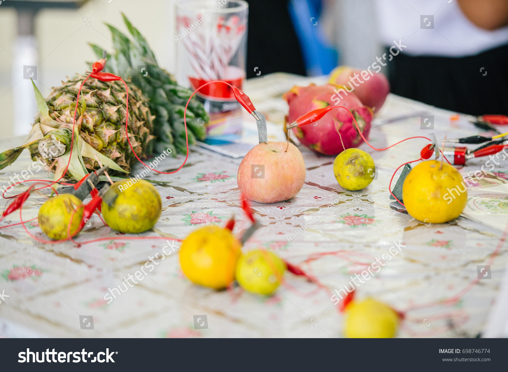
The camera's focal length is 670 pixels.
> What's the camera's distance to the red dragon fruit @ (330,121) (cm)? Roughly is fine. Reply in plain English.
Somewhere near 78 cm.
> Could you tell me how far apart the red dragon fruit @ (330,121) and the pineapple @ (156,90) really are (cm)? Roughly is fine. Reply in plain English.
Around 22 cm.
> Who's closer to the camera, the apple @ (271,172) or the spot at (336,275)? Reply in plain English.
The spot at (336,275), I think.
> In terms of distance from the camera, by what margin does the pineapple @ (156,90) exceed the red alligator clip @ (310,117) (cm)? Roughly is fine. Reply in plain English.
It's 12 cm deeper.
